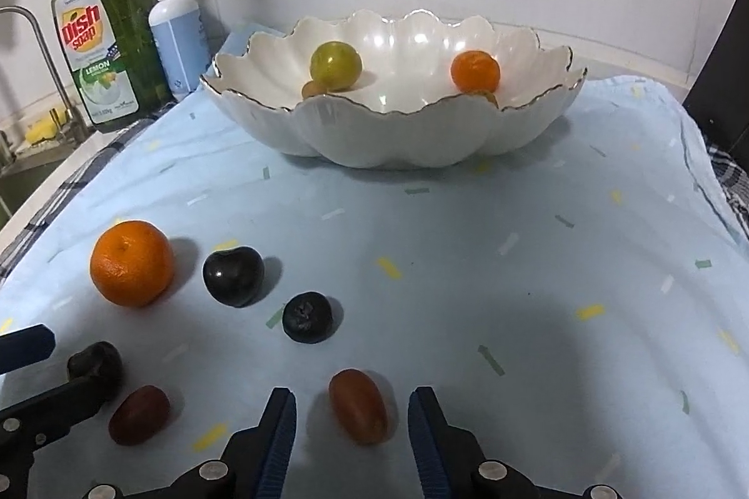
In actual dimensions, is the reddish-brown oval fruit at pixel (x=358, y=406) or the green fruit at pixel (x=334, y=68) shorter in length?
the reddish-brown oval fruit
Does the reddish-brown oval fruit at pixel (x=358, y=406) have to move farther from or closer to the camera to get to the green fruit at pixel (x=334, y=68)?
farther
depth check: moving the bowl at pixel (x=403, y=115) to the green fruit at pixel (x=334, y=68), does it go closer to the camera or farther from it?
farther
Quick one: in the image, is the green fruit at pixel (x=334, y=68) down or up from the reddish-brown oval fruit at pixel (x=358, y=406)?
up
